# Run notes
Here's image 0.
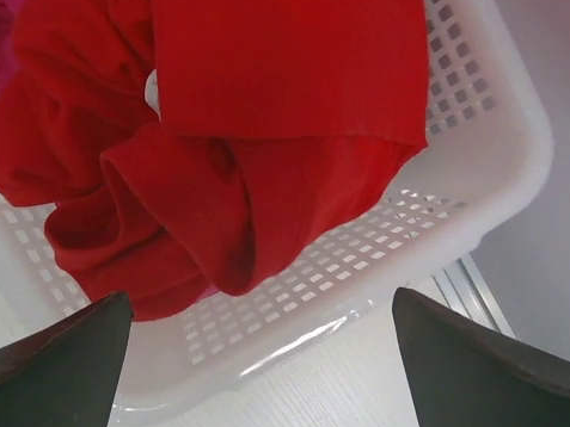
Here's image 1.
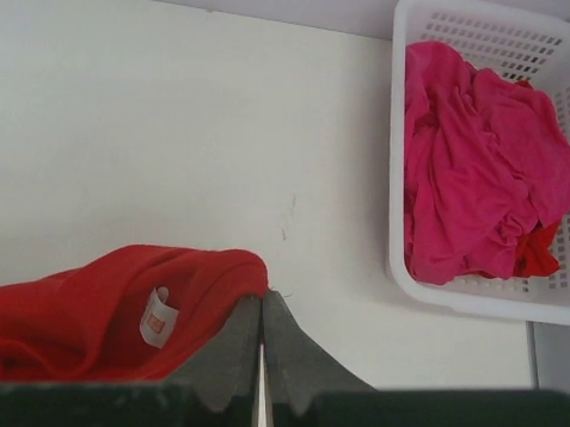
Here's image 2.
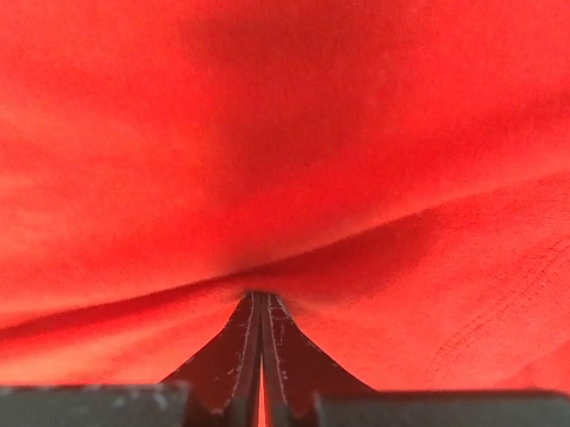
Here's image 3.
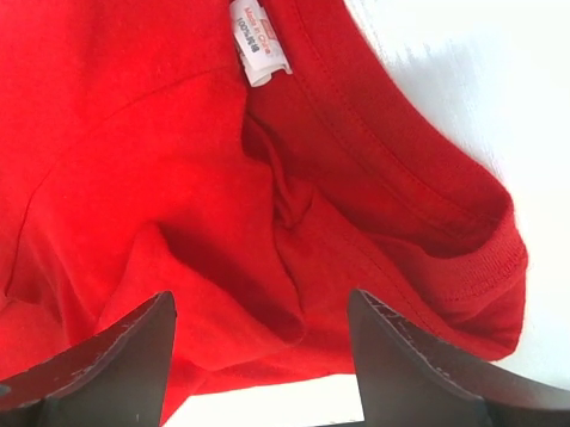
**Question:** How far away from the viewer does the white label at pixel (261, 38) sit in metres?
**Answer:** Approximately 0.147 metres

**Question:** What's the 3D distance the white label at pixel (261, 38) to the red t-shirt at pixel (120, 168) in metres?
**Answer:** Approximately 0.084 metres

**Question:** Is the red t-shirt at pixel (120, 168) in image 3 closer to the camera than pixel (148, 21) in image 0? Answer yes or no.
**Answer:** No

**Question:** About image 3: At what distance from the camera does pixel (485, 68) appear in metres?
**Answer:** Approximately 0.147 metres

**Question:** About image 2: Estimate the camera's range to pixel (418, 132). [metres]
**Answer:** Approximately 0.114 metres

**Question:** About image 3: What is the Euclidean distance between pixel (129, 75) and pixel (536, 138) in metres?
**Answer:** Approximately 0.138 metres

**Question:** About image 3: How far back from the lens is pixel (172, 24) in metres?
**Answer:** Approximately 0.152 metres

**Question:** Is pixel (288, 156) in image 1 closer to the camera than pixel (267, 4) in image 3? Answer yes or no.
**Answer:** No

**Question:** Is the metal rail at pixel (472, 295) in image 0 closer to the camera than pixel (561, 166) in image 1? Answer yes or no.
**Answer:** Yes

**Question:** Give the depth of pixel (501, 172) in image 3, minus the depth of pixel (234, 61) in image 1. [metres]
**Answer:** -0.420 metres

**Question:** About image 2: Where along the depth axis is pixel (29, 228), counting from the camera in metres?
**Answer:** Approximately 0.131 metres

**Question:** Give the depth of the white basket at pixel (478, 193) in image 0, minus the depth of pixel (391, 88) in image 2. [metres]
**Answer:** 0.134 metres

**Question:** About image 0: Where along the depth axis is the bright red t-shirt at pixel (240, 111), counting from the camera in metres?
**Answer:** Approximately 0.149 metres

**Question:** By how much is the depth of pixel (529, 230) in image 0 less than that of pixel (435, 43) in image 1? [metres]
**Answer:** 0.250 metres

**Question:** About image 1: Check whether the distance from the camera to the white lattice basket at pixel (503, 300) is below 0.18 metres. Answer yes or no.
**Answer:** No

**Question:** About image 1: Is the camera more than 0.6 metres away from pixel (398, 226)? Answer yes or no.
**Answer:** No

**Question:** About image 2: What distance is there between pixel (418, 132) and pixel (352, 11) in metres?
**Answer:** Approximately 0.032 metres

